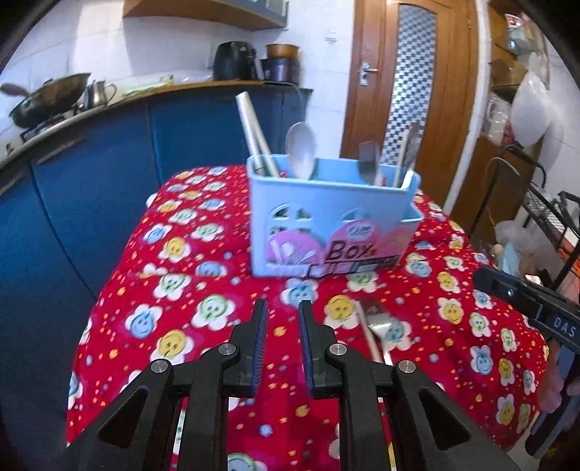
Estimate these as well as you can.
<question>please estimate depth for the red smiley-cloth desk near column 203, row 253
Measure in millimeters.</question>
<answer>~264 millimeters</answer>
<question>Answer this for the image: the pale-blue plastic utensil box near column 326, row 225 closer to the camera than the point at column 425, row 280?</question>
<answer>yes</answer>
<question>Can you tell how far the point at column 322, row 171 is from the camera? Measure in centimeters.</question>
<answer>~22.4 centimeters</answer>
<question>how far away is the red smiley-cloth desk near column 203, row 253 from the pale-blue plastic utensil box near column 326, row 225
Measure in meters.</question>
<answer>~0.156 meters</answer>
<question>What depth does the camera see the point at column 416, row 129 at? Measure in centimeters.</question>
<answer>~20.5 centimeters</answer>
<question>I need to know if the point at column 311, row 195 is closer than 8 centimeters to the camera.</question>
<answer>no</answer>
